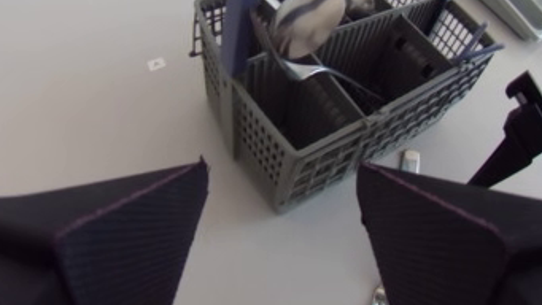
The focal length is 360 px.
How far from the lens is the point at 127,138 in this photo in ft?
1.058

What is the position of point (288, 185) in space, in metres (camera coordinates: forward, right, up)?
(0.229, 0.011, -0.021)

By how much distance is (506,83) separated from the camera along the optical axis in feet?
1.308

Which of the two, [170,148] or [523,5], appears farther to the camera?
[523,5]

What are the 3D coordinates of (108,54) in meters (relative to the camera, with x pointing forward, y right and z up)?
(0.368, -0.185, 0.103)

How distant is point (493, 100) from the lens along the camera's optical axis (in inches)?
15.03

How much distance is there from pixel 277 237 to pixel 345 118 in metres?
0.118

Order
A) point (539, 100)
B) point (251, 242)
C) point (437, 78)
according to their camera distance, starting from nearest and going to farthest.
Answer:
point (539, 100) < point (437, 78) < point (251, 242)

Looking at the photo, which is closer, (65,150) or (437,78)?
(437,78)

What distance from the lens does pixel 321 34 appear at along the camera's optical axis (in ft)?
0.597

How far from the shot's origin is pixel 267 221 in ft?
0.978

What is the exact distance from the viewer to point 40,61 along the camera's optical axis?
1.162ft

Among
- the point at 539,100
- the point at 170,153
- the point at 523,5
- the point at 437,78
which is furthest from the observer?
the point at 523,5

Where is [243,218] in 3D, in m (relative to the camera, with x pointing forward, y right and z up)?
(0.297, -0.022, -0.055)

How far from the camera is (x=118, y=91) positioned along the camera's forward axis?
1.135ft

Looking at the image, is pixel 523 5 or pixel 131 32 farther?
pixel 523 5

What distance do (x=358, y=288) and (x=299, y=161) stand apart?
14.1 centimetres

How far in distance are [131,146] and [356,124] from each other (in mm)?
210

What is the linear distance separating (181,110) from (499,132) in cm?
35.3

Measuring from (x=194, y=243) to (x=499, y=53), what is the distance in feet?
1.518

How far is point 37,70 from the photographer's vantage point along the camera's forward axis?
1.141 ft

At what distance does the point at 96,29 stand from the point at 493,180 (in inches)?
17.22

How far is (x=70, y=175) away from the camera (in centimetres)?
29.7
